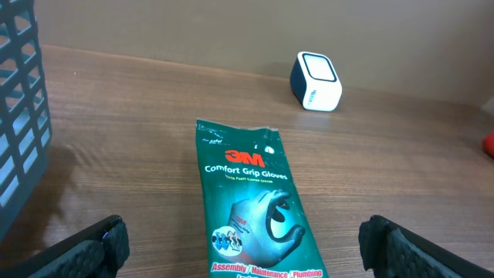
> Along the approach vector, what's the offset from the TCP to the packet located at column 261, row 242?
Estimated 0.109m.
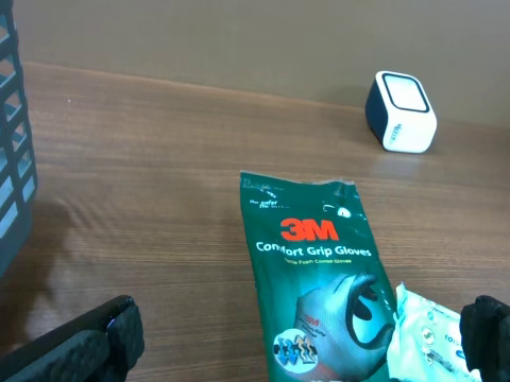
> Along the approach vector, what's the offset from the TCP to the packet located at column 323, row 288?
Estimated 0.151m.
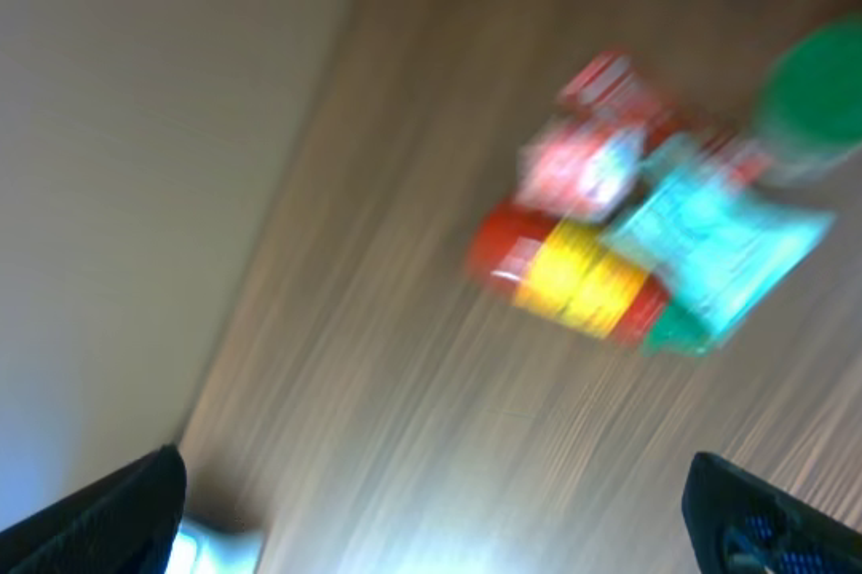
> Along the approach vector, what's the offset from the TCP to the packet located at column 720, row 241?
Estimated 0.266m.
